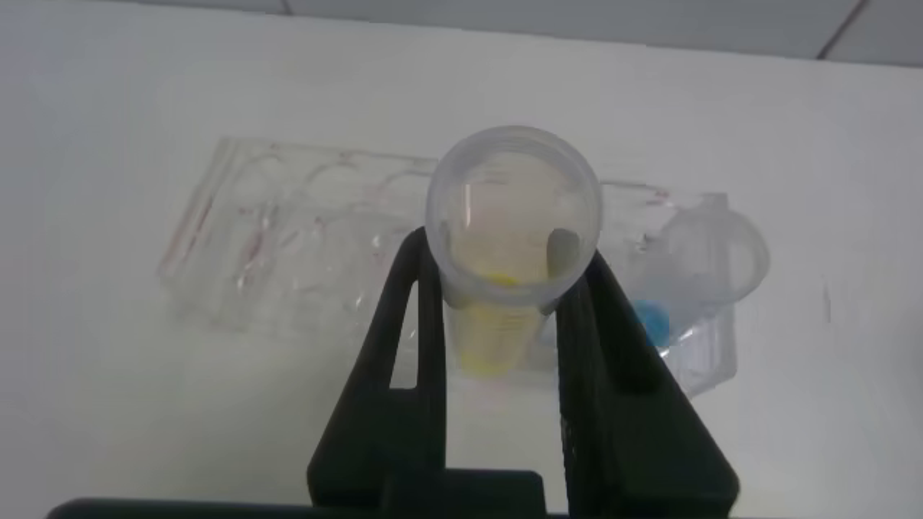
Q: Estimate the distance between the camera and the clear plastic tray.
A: It's 28.3 cm away.
